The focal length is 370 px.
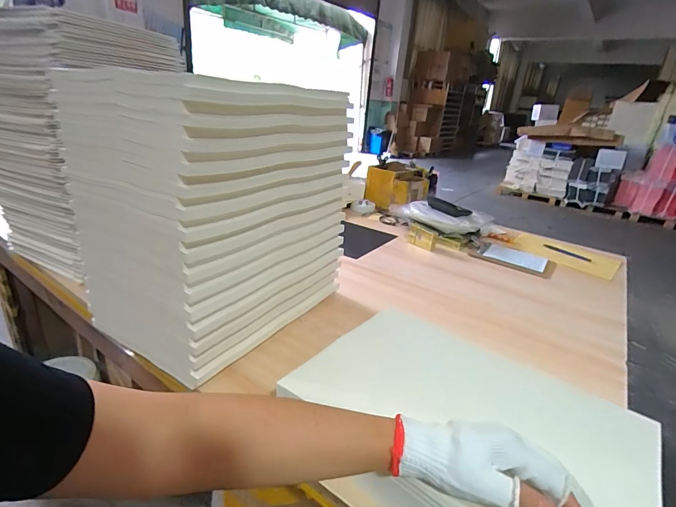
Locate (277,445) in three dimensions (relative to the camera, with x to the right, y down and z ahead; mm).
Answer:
(-54, 172, 336)

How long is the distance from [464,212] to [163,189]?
3.193 feet

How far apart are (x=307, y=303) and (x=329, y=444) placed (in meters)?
0.378

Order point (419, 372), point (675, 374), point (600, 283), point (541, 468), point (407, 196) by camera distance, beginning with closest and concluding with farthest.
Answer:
point (541, 468) < point (419, 372) < point (600, 283) < point (407, 196) < point (675, 374)

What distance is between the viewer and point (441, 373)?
0.555 m

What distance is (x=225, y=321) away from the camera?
535mm

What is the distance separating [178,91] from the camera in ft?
1.277

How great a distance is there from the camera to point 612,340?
0.709 m

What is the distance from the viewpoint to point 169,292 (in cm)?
49.2

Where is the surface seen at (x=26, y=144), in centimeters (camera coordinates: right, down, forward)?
(-57.6, -20.1, 69.1)

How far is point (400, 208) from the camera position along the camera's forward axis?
1.219 m

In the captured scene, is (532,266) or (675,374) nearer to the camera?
(532,266)

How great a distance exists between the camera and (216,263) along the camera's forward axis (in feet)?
1.623

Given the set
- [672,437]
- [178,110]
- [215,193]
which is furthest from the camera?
[672,437]

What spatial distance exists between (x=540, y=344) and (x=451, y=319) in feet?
0.549

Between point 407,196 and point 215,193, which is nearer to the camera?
point 215,193

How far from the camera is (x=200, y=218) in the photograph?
0.455 m

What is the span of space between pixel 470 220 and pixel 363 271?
1.472 ft

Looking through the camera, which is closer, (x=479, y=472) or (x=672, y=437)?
(x=479, y=472)

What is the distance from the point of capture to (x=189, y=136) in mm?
408

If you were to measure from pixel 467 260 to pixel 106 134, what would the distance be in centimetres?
87.2

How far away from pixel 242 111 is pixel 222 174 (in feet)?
0.266

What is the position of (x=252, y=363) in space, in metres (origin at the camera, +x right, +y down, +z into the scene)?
(-0.135, 0.173, 0.589)
